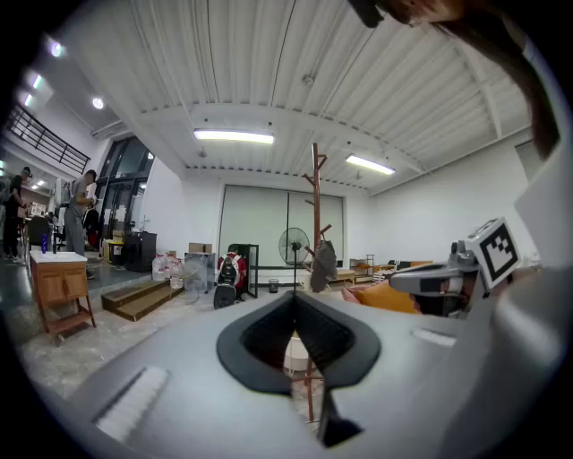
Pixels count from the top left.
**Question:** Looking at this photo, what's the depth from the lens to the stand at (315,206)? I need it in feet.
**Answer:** 2.4 ft

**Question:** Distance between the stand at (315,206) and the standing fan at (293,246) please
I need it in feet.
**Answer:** 6.8 ft

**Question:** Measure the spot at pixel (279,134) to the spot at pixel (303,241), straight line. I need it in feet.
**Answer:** 6.7 ft

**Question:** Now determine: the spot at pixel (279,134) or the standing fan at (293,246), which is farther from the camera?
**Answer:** the standing fan at (293,246)

